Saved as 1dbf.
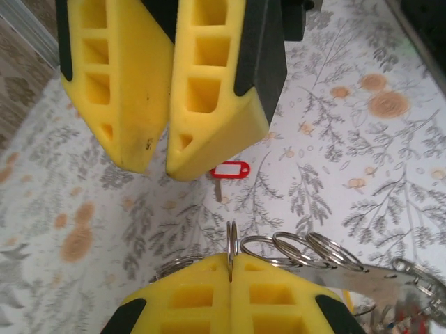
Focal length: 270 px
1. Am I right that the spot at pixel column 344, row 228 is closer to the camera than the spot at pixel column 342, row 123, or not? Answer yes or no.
yes
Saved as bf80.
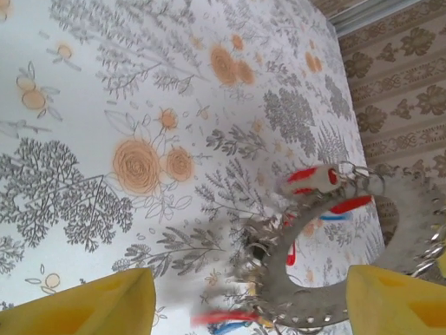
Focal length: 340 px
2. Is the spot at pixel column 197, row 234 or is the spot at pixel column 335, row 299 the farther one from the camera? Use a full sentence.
Measured from the camera, the farther of the spot at pixel column 197, row 234 and the spot at pixel column 335, row 299 is the spot at pixel column 197, row 234.
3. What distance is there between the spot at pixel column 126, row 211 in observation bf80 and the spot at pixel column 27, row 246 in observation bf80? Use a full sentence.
From the spot at pixel column 126, row 211 in observation bf80 to the spot at pixel column 27, row 246 in observation bf80 it is 63 mm.
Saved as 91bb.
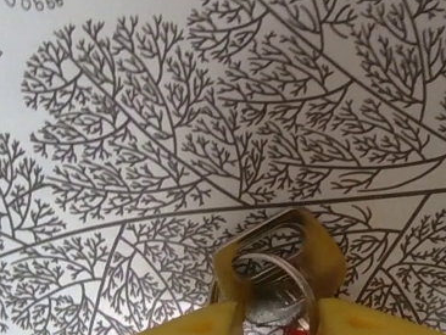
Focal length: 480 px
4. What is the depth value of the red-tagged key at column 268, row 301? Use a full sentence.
Measured from the camera, the red-tagged key at column 268, row 301 is 101 mm away.
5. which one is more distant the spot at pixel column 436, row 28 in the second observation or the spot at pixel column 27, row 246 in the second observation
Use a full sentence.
From the camera's viewpoint, the farther of the spot at pixel column 436, row 28 in the second observation and the spot at pixel column 27, row 246 in the second observation is the spot at pixel column 436, row 28 in the second observation.
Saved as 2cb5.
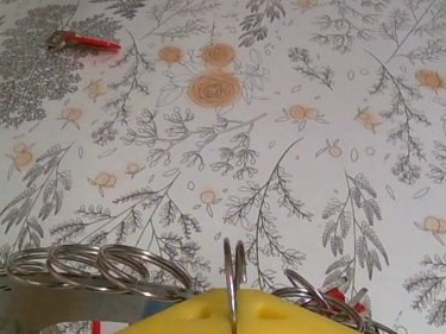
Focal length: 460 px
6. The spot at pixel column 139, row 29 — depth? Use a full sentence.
The camera is separated from the spot at pixel column 139, row 29 by 396 mm.
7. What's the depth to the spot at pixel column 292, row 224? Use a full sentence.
From the lens, the spot at pixel column 292, row 224 is about 274 mm away.
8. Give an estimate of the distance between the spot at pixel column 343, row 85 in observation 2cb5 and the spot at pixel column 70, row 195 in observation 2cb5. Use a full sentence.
The distance from the spot at pixel column 343, row 85 in observation 2cb5 to the spot at pixel column 70, row 195 in observation 2cb5 is 208 mm.
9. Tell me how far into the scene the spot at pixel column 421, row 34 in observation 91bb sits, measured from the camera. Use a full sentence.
The depth of the spot at pixel column 421, row 34 in observation 91bb is 80 mm.
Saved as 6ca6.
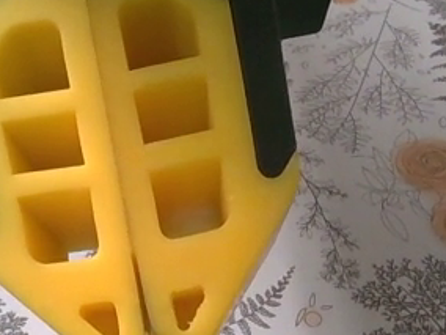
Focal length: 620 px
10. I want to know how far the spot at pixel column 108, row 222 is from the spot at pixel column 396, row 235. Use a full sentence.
Measured in 3D, the distance from the spot at pixel column 108, row 222 to the spot at pixel column 396, row 235 is 236 mm.
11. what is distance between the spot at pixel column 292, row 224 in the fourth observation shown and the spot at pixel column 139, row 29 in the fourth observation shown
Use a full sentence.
The 3D distance between the spot at pixel column 292, row 224 in the fourth observation shown and the spot at pixel column 139, row 29 in the fourth observation shown comes to 225 mm.
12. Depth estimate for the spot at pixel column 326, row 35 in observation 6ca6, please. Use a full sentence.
The distance from the camera to the spot at pixel column 326, row 35 in observation 6ca6 comes out to 421 mm.
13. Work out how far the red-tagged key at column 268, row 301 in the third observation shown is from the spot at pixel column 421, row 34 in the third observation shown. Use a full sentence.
The distance separating the red-tagged key at column 268, row 301 in the third observation shown and the spot at pixel column 421, row 34 in the third observation shown is roughly 61 mm.
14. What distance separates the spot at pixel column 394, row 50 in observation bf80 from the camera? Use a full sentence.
Looking through the camera, the spot at pixel column 394, row 50 in observation bf80 is about 750 mm away.
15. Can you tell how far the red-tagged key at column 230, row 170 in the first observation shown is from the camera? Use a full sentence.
The distance between the lens and the red-tagged key at column 230, row 170 in the first observation shown is 318 mm.
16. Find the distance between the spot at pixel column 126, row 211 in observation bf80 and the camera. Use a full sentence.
The spot at pixel column 126, row 211 in observation bf80 sits 232 mm from the camera.
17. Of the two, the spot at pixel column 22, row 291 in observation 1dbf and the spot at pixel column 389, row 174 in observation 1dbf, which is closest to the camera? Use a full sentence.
The spot at pixel column 22, row 291 in observation 1dbf and the spot at pixel column 389, row 174 in observation 1dbf differ in depth, and the closer of them is the spot at pixel column 389, row 174 in observation 1dbf.
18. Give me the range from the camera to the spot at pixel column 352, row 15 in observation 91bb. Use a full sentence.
In camera coordinates, the spot at pixel column 352, row 15 in observation 91bb has a depth of 82 mm.
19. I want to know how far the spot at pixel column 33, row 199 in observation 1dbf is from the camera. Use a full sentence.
In camera coordinates, the spot at pixel column 33, row 199 in observation 1dbf has a depth of 411 mm.
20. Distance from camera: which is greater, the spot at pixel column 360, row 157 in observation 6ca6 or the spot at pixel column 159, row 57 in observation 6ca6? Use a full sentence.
Ranking the spot at pixel column 360, row 157 in observation 6ca6 and the spot at pixel column 159, row 57 in observation 6ca6 by depth, the farther comes out as the spot at pixel column 360, row 157 in observation 6ca6.
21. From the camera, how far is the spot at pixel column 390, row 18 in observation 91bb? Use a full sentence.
Looking through the camera, the spot at pixel column 390, row 18 in observation 91bb is about 81 mm away.
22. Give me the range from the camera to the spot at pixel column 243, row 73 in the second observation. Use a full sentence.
The estimated depth of the spot at pixel column 243, row 73 in the second observation from the camera is 396 mm.
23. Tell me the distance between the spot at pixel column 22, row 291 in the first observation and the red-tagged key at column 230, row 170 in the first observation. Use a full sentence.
The straight-line distance between the spot at pixel column 22, row 291 in the first observation and the red-tagged key at column 230, row 170 in the first observation is 287 mm.
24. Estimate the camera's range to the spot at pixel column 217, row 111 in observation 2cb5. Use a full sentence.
Measured from the camera, the spot at pixel column 217, row 111 in observation 2cb5 is 333 mm away.
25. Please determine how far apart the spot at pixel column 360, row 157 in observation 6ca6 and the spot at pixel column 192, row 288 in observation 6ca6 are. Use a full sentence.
The spot at pixel column 192, row 288 in observation 6ca6 lies at a distance from the spot at pixel column 360, row 157 in observation 6ca6 of about 262 mm.
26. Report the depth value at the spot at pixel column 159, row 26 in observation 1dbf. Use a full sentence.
In camera coordinates, the spot at pixel column 159, row 26 in observation 1dbf has a depth of 104 mm.
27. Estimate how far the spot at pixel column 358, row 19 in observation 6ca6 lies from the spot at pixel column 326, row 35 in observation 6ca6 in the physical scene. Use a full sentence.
The segment joining the spot at pixel column 326, row 35 in observation 6ca6 and the spot at pixel column 358, row 19 in observation 6ca6 has a length of 30 mm.
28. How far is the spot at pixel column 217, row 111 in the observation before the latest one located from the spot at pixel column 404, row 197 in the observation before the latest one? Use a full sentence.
From the spot at pixel column 217, row 111 in the observation before the latest one to the spot at pixel column 404, row 197 in the observation before the latest one it is 138 mm.
